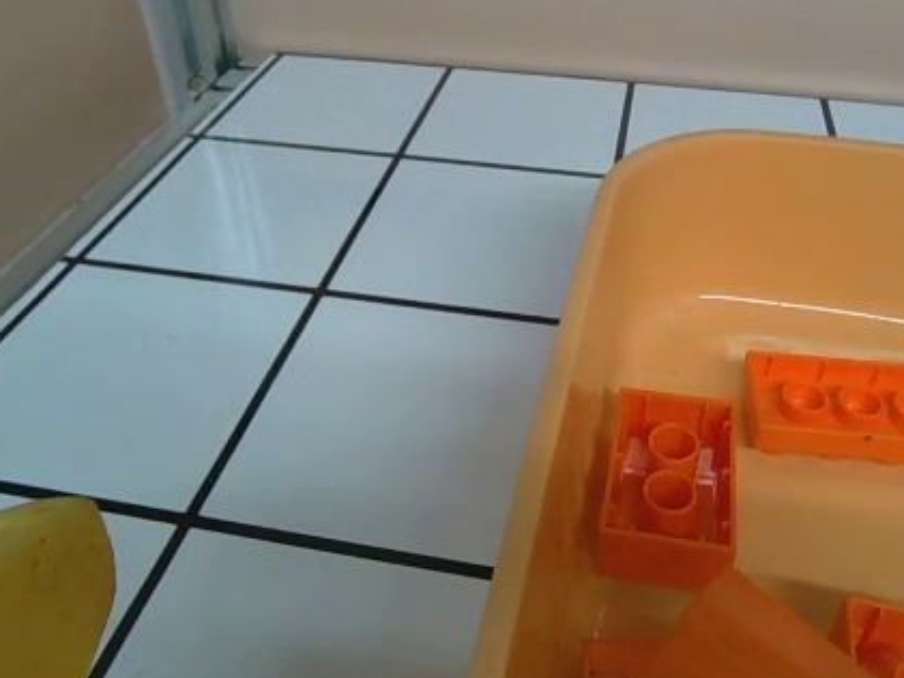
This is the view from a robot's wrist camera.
(1) Is 18 cm more than the distance from the fingertips to the orange tray @ <563, 361>?
Solution: Yes
